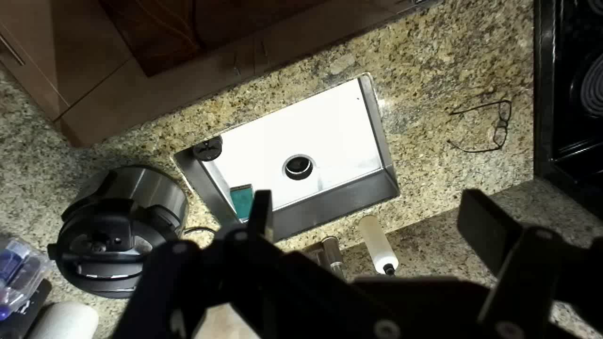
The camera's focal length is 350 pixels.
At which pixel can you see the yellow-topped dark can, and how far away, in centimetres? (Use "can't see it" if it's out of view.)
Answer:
can't see it
The spot at 111,43 is it farther from camera than the pressure cooker? (Use "can't see it" if it's out of view.)
Answer:
yes
So how far is the sink seen at 330,205 from the spot at 240,186? Give it in centimetres. Number only. (Use "can't see it" if it's out of view.)
Answer:
29.8
Where in the image do you see the soap bottle, and how far from the camera (in centimetres)? (Use "can't see it" if it's out of view.)
Answer:
379,245, 93.4 centimetres
